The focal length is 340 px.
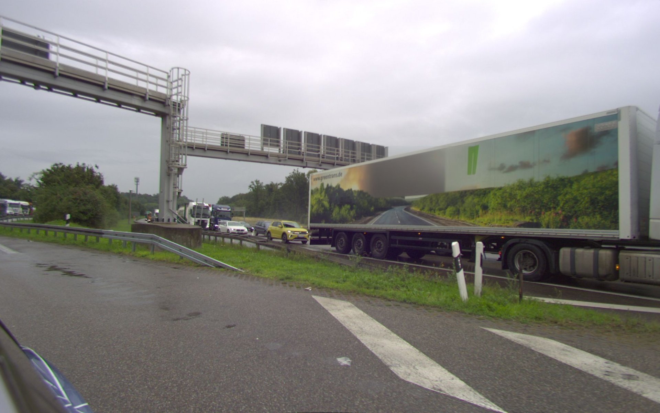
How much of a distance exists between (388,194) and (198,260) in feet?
24.1

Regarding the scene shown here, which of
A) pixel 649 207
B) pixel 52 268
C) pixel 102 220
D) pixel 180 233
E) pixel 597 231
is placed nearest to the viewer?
pixel 649 207

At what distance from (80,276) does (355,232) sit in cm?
1051

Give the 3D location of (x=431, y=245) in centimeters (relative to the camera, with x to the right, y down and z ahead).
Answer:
(455, 167, 1466)

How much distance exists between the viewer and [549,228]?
8577mm

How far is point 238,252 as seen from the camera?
1389cm

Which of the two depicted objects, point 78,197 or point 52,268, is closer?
point 52,268

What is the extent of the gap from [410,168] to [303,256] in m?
5.03

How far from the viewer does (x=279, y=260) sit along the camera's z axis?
11393 millimetres

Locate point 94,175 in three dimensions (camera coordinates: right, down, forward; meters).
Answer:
(-22.75, -2.85, 33.80)

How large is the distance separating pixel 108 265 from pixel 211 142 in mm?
15621

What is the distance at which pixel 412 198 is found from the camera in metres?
12.4

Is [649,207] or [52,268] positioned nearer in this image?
[649,207]

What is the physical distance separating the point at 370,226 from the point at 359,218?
0.77 m

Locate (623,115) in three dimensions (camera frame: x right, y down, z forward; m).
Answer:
(6.50, -1.90, 7.47)

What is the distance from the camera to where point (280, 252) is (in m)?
13.0

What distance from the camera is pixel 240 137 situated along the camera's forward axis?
82.7ft

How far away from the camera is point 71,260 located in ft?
35.3

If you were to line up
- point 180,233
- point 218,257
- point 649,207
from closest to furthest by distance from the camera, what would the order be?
point 649,207 → point 218,257 → point 180,233

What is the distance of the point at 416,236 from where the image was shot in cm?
1265

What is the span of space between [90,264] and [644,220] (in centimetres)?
1417

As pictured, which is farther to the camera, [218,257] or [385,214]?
[385,214]

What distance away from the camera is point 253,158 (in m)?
24.8
